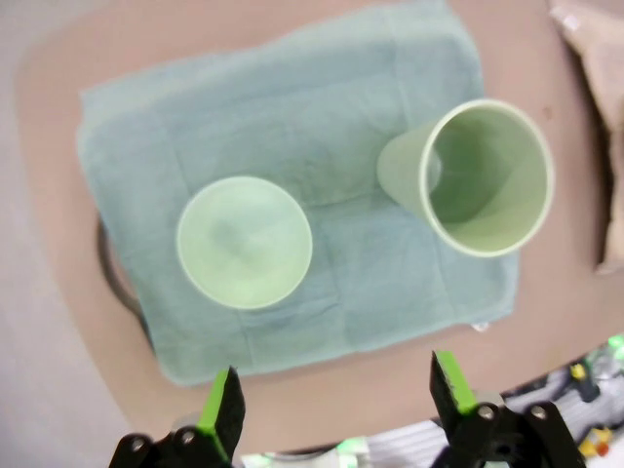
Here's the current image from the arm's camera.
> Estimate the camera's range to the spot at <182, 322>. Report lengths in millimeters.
The camera is 354 millimeters from the spot at <182, 322>.
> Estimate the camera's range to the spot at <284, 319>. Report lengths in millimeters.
The camera is 367 millimeters from the spot at <284, 319>.
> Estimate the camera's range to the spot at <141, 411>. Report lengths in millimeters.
The camera is 384 millimeters from the spot at <141, 411>.
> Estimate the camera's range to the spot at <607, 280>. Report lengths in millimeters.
The camera is 430 millimeters from the spot at <607, 280>.
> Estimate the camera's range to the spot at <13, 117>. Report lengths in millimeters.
The camera is 279 millimeters from the spot at <13, 117>.
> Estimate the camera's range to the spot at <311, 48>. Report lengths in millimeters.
The camera is 309 millimeters from the spot at <311, 48>.
